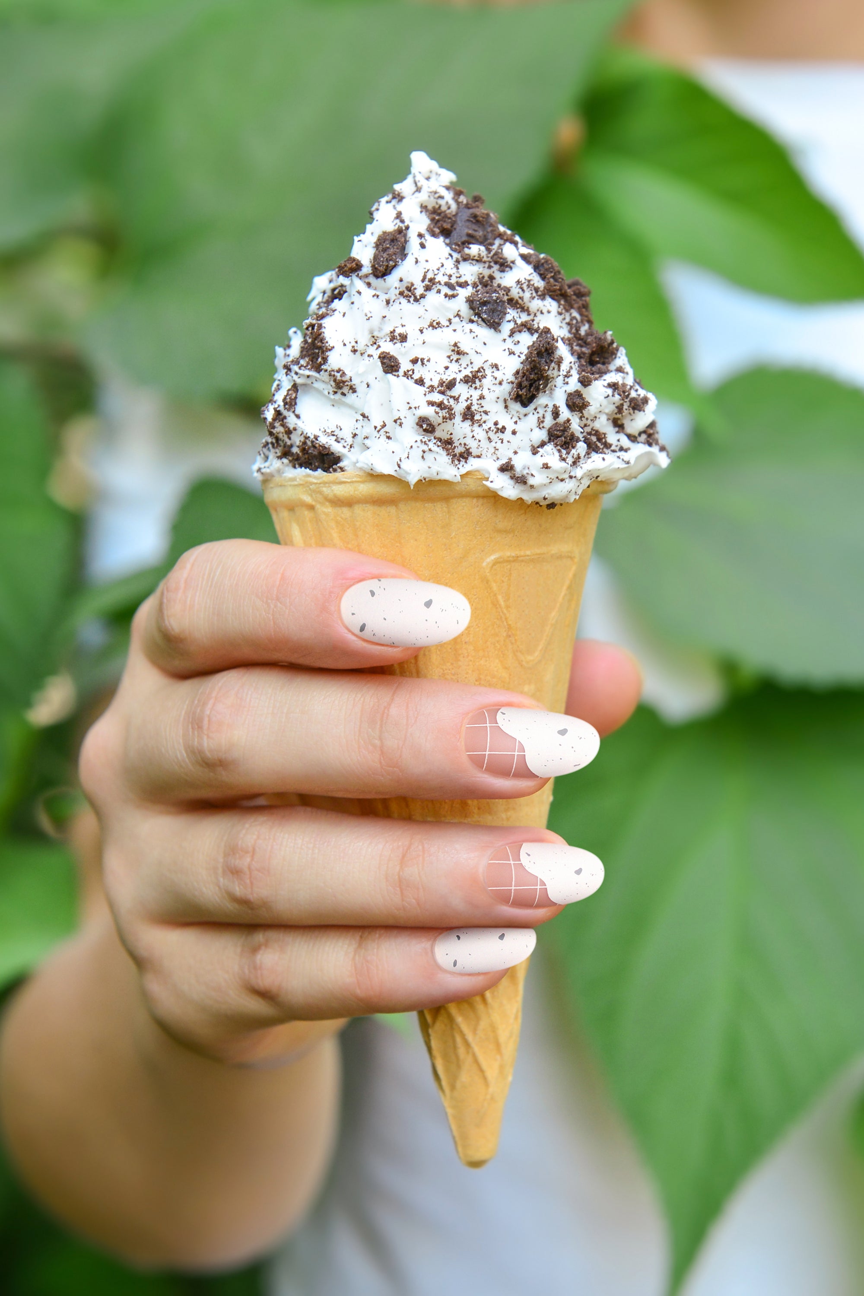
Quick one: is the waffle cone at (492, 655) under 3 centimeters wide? No
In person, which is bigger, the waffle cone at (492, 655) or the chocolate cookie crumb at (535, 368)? Probably the waffle cone.
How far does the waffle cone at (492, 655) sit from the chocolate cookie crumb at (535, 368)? roughly 4.6 centimeters
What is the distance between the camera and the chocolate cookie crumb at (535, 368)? About 20.5 centimeters from the camera.
